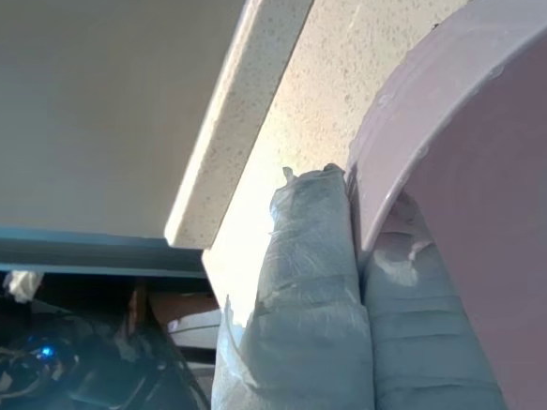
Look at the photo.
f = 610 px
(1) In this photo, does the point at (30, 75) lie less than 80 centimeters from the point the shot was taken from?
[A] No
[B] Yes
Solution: B
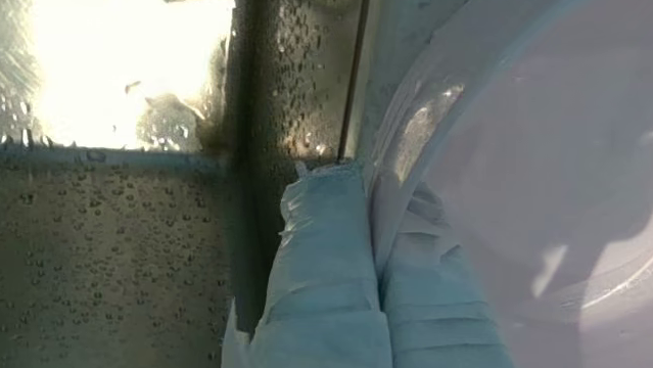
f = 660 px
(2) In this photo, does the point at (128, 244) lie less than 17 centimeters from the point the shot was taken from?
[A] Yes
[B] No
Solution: B
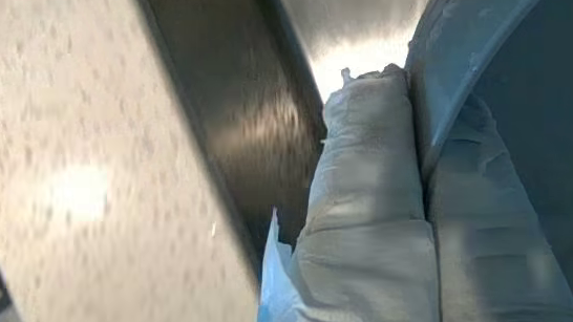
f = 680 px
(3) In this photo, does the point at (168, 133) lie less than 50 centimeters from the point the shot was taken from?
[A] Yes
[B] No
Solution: A
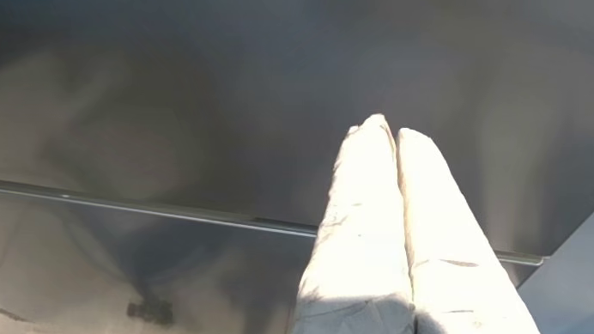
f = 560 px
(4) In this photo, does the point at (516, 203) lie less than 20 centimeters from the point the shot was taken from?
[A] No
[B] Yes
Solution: A
